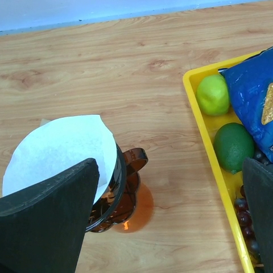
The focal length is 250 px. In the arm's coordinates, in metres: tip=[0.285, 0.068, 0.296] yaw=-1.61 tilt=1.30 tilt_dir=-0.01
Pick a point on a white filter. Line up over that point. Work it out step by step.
White filter: pixel (59, 148)
Spot straight below the gripper: (189, 215)
Error right in the image ≈ -0.102 m
Error up in the image ≈ 0.034 m
Image right, in the arm's axes = (cos(yaw), sin(yaw)) = (cos(-1.61), sin(-1.61)) = (-0.039, -0.999)
Image up, in the arm's axes = (-sin(yaw), cos(yaw)) = (0.999, -0.039)
Move = error right * image right + error up * image up = -0.102 * (-0.039, -0.999) + 0.034 * (0.999, -0.039) = (0.038, 0.101) m
New position = tip + move = (0.285, 0.068) + (0.038, 0.101) = (0.323, 0.169) m
Length of the move = sqrt(0.038^2 + 0.101^2) = 0.108 m
Already lined up (within 0.02 m)? 0.108 >= 0.02, so no
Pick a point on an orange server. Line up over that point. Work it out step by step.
Orange server: pixel (132, 211)
Spot straight below the gripper: (189, 215)
Error right in the image ≈ -0.060 m
Error up in the image ≈ -0.008 m
Image right, in the arm's axes = (cos(yaw), sin(yaw)) = (cos(-1.61), sin(-1.61)) = (-0.039, -0.999)
Image up, in the arm's axes = (-sin(yaw), cos(yaw)) = (0.999, -0.039)
Move = error right * image right + error up * image up = -0.060 * (-0.039, -0.999) + (-0.008) * (0.999, -0.039) = (-0.006, 0.060) m
New position = tip + move = (0.285, 0.068) + (-0.006, 0.060) = (0.279, 0.128) m
Length of the move = sqrt((-0.006)^2 + 0.060^2) = 0.060 m
Already lined up (within 0.02 m)? 0.060 >= 0.02, so no
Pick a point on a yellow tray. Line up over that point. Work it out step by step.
Yellow tray: pixel (192, 79)
Spot straight below the gripper: (189, 215)
Error right in the image ≈ 0.016 m
Error up in the image ≈ 0.228 m
Image right, in the arm's axes = (cos(yaw), sin(yaw)) = (cos(-1.61), sin(-1.61)) = (-0.039, -0.999)
Image up, in the arm's axes = (-sin(yaw), cos(yaw)) = (0.999, -0.039)
Move = error right * image right + error up * image up = 0.016 * (-0.039, -0.999) + 0.228 * (0.999, -0.039) = (0.227, -0.025) m
New position = tip + move = (0.285, 0.068) + (0.227, -0.025) = (0.512, 0.043) m
Length of the move = sqrt(0.227^2 + (-0.025)^2) = 0.228 m
Already lined up (within 0.02 m)? 0.228 >= 0.02, so no
